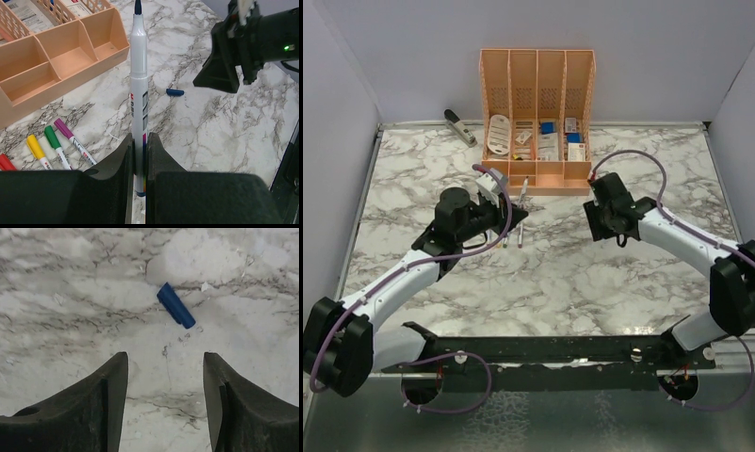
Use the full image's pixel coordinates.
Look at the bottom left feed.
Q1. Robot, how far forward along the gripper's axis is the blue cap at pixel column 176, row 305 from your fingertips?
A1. That'd be 7 cm.

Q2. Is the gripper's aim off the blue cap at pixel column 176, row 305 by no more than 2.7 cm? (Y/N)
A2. N

